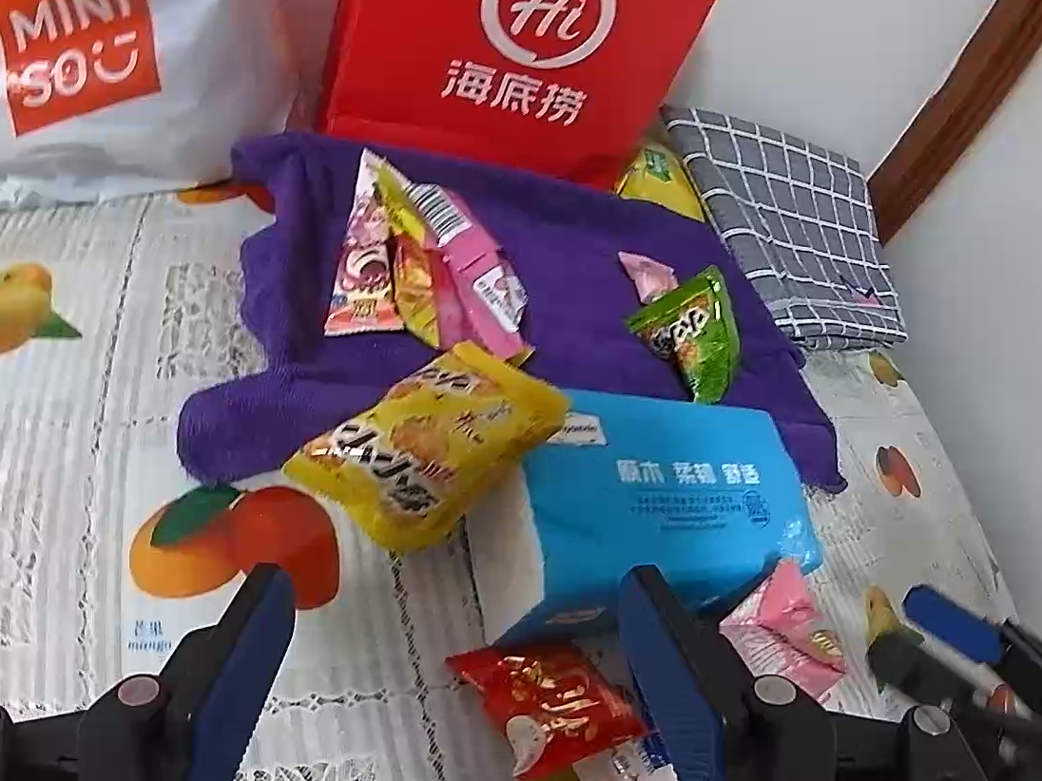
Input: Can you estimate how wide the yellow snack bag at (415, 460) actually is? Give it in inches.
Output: ~1.8 inches
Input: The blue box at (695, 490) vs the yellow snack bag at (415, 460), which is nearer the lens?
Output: the yellow snack bag
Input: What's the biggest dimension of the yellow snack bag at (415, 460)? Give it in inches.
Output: ~3.0 inches
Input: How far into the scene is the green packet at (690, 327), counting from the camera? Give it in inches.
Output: ~12.4 inches
